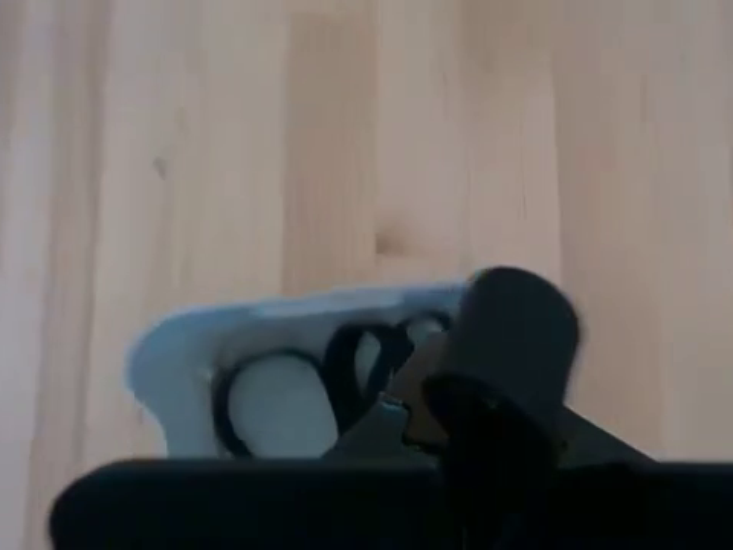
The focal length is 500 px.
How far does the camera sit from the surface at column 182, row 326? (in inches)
Estimated at 6.9 inches.
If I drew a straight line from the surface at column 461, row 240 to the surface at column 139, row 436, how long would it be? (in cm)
I'd say 18.5 centimetres.
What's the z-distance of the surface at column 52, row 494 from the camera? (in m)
Close to 0.249 metres.
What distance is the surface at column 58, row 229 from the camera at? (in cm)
Close to 26.3 centimetres.
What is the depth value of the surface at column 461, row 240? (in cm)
Maybe 24.8 centimetres.
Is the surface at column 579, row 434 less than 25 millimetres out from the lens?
no
